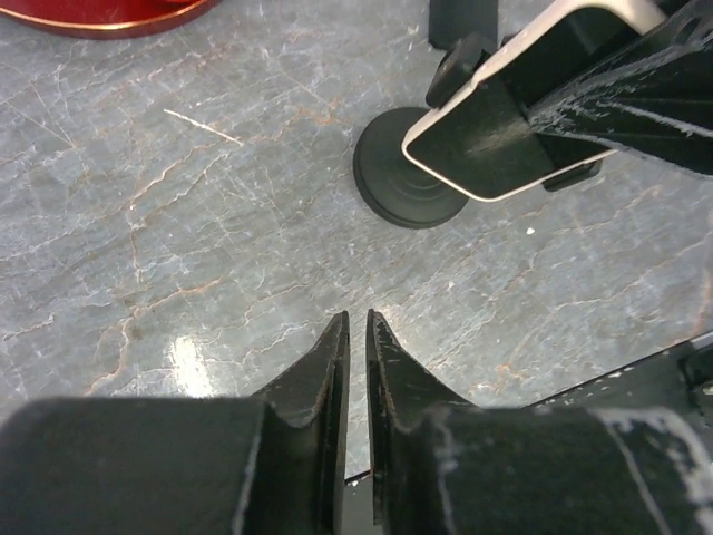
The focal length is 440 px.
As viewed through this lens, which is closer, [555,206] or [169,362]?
[169,362]

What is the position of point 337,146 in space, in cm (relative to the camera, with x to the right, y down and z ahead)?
(-2.3, -10.9, 38.8)

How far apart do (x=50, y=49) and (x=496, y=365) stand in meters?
0.456

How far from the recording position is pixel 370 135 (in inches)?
15.08

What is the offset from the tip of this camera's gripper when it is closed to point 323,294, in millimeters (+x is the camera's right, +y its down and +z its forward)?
(-31, 3, 217)

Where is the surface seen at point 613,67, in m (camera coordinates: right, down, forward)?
(0.092, -0.074, 0.158)

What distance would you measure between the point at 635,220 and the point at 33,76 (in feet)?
1.835

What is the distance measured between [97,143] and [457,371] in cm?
35.2

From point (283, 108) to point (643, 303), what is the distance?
39.3 cm

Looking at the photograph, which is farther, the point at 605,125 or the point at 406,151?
the point at 406,151

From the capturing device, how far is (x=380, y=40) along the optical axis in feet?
1.352

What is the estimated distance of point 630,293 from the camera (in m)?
0.429

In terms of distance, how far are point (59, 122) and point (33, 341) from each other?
0.172 metres

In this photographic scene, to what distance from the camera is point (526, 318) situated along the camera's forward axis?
402mm

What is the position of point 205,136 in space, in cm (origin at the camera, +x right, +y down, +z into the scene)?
(-13.2, -11.1, 36.5)

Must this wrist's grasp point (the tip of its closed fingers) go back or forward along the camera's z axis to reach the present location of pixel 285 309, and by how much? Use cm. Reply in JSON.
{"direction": "forward", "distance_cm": 20.9}

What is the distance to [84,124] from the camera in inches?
13.62

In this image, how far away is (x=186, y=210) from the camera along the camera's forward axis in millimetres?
353

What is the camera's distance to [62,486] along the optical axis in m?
0.031

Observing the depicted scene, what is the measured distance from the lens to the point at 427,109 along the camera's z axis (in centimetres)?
39.9

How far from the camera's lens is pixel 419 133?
25.3 cm

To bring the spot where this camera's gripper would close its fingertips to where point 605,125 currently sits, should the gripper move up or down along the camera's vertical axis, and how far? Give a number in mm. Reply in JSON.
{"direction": "up", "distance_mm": 79}

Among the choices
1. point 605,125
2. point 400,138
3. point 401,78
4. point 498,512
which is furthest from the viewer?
point 401,78

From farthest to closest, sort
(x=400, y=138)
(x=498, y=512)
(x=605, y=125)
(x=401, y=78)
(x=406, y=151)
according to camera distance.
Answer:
(x=401, y=78) > (x=400, y=138) > (x=406, y=151) > (x=605, y=125) > (x=498, y=512)

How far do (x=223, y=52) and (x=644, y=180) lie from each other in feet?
1.424

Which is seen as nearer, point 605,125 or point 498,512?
point 498,512

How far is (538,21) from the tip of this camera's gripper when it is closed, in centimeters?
13.3
